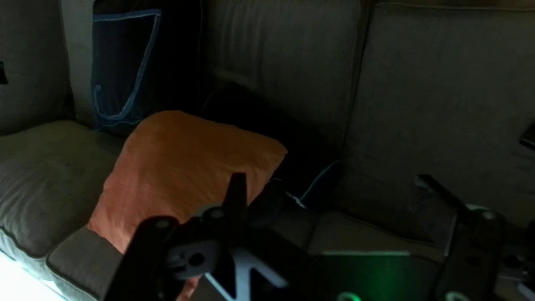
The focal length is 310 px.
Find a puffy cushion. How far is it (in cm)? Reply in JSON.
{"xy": [179, 163], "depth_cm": 60.6}
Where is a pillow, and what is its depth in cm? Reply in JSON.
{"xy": [125, 62], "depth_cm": 86.5}
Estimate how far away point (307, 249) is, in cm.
76.2
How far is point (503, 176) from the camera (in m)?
0.677
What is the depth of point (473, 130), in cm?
68.5
